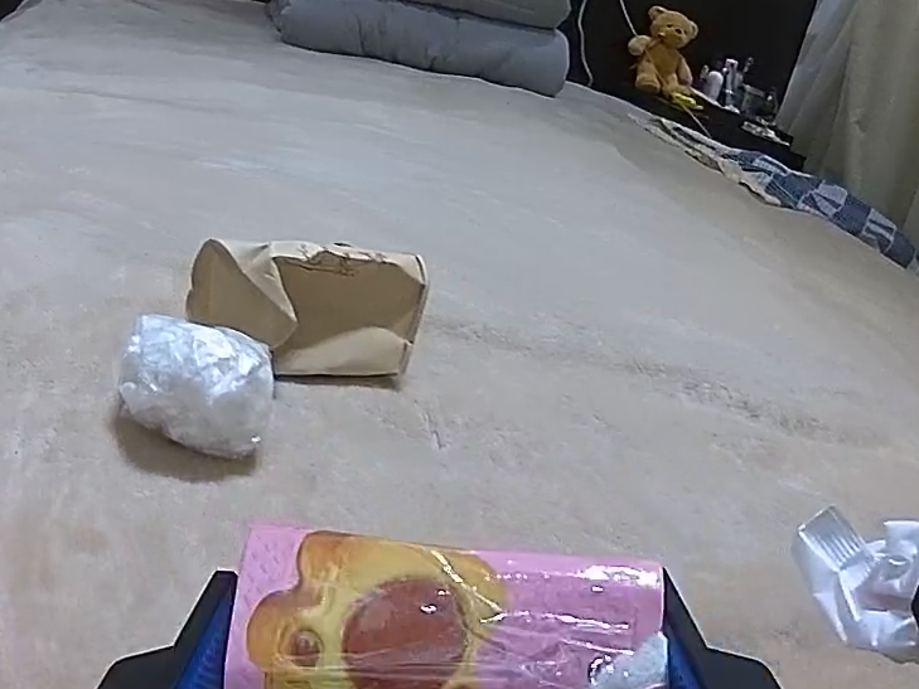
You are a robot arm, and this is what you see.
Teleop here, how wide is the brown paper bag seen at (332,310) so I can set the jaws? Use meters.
Probably around 0.055m.
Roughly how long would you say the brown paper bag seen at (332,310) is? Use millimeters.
Best guess, 98mm.
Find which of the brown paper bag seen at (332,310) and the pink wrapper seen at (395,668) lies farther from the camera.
Looks like the brown paper bag.
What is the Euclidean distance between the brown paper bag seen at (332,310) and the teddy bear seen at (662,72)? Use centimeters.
Approximately 199.2cm.
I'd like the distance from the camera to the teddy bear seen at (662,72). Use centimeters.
199.0cm.
